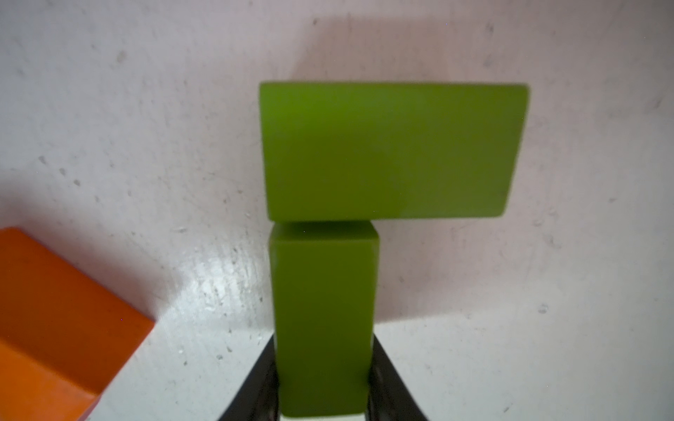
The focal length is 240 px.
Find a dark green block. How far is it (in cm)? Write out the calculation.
Position in the image: (322, 291)
Edge pixels: (274, 321), (373, 318)
Span in the image = sqrt((373 - 274)^2 + (321 - 318)^2) = 99 px
Actual span: about 2.9 cm
Depth = focal length * actual span / span in the image = 240 * 2.9 / 99 = 7.0 cm
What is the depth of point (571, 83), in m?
0.08
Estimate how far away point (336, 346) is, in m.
0.07
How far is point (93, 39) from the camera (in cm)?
6.9
